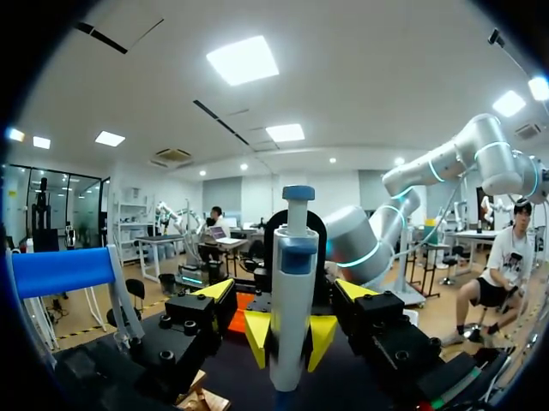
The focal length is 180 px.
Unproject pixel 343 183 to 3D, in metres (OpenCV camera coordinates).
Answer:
(1.786, -0.894, 5.134)

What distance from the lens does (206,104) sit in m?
1.975

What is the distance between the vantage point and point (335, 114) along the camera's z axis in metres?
2.390

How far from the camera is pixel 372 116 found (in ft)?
7.577

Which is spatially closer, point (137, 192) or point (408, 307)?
point (408, 307)

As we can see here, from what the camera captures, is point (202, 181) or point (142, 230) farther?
point (202, 181)

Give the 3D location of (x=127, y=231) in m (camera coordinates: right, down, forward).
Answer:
(-3.726, 0.425, 3.165)

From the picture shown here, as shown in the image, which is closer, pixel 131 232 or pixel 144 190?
pixel 131 232

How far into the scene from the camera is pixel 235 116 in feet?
7.895

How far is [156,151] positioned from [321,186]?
4.502 m

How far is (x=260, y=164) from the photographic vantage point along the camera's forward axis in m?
4.709

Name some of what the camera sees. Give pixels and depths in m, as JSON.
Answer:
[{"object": "pipette", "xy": [292, 318], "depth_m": 0.091}]

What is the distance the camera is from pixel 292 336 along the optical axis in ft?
0.300

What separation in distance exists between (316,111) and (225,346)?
2.792 m

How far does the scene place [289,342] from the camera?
0.091m

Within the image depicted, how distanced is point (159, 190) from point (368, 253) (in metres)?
5.650

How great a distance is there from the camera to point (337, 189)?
5167mm

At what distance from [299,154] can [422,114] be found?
9.083ft
